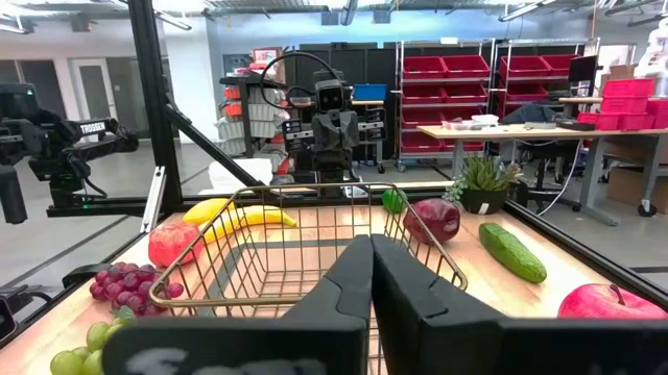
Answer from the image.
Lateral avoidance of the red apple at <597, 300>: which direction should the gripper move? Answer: Left.
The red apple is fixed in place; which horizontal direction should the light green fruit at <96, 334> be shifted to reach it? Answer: Right.
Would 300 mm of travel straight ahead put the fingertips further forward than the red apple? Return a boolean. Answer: True
